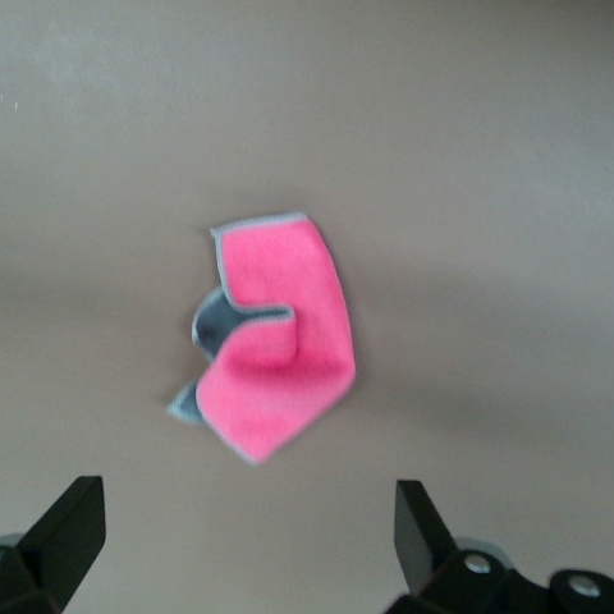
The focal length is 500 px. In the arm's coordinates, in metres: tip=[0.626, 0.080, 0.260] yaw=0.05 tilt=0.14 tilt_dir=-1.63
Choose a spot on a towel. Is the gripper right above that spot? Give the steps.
Towel: at (271, 329)
Where the gripper would land: (275, 303)
Gap right in the image: about -0.003 m
Gap up in the image: about -0.019 m
Image right, in the arm's axes = (cos(yaw), sin(yaw)) = (cos(0.05), sin(0.05)) = (0.999, 0.050)
Image up, in the arm's axes = (-sin(yaw), cos(yaw)) = (-0.050, 0.999)
Move = gap right * image right + gap up * image up = -0.003 * (0.999, 0.050) + (-0.019) * (-0.050, 0.999) = (-0.002, -0.019) m
Target = tip + move = (0.626, 0.080) + (-0.002, -0.019) = (0.624, 0.061) m
Length of the move = sqrt((-0.002)^2 + (-0.019)^2) = 0.019 m
Lined up (within 0.02 m)? 0.019 < 0.02, so yes
